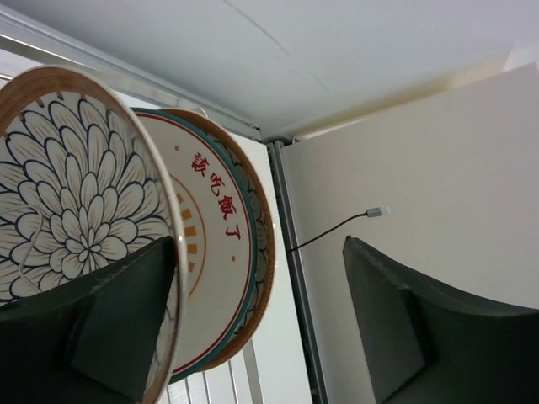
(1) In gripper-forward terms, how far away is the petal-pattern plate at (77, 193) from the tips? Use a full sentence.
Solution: The forward offset of the petal-pattern plate at (77, 193) from the gripper's fingertips along the gripper's axis is 42 mm.
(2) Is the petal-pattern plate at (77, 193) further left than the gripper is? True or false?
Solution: True.
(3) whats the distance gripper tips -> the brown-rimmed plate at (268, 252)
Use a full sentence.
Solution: The Euclidean distance from the gripper fingertips to the brown-rimmed plate at (268, 252) is 64 mm.
